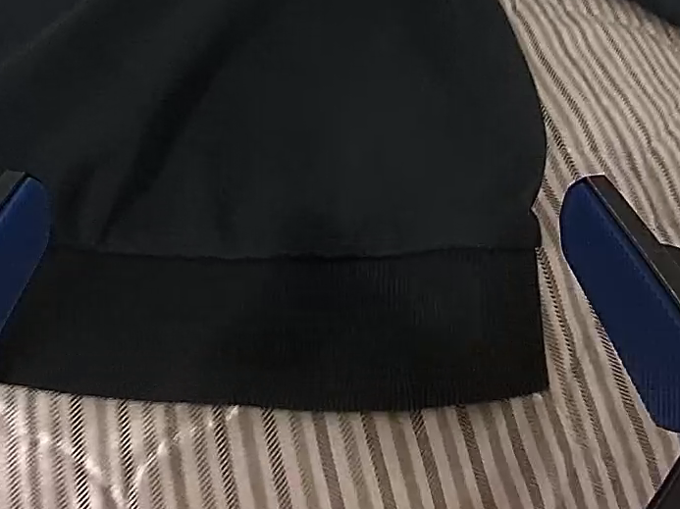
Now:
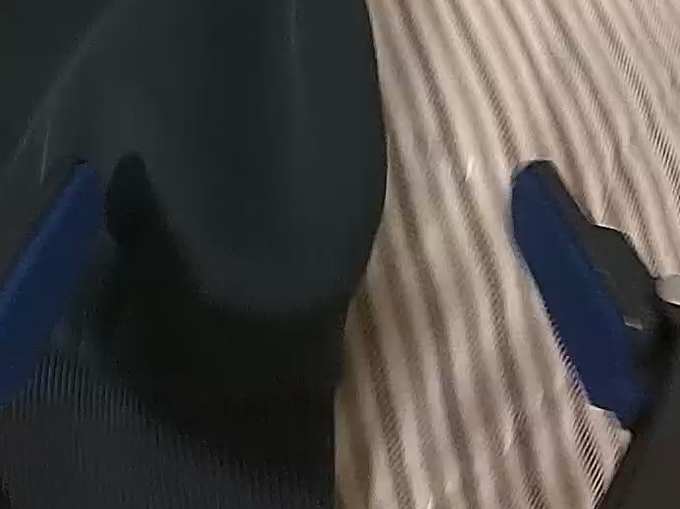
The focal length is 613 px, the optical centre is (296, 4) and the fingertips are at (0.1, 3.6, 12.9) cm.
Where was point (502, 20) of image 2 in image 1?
[573, 73]
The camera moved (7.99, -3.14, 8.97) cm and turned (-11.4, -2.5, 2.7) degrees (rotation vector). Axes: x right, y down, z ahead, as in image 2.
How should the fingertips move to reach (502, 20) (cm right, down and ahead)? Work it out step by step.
Same point in image 1: (573, 73)
Lens distortion: too large to triangulate
Depth ~ 16.1 cm
Right of the camera ~ 5.7 cm
Down from the camera ~ 0.4 cm
Offset = (right, down, depth) - fingertips = (5.7, 0.4, 16.1) - (0.1, 3.6, 12.9) = (5.6, -3.2, 3.2) cm
Would the fingertips close on that exact spot? no
